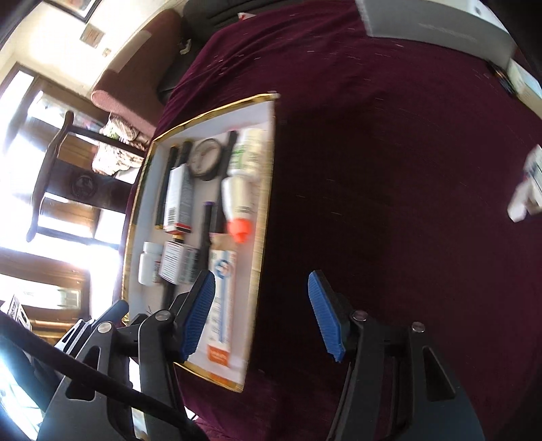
Q1. Can you tell how far the surface at <355, 95> is from the camera?
A1. 19.3 centimetres.

Q2. Can you tell how far the surface at <223, 184> is from the camera?
A2. 21.8 centimetres.

Q3. Can you tell how far the surface at <133, 81> is from the camera?
A3. 85.5 centimetres.

Q4. Can you tell how far the surface at <213, 231> is from the camera?
A4. 22.4 centimetres.

Q5. Can you tell how far the surface at <404, 270> is from the camera?
A5. 14.2 centimetres.

Q6. Can you tell how far the surface at <392, 235> is from the camera?
A6. 15.4 centimetres.

Q7. Are the camera and the surface at <158, 75> separated by more than 40 centimetres?
A7. Yes.

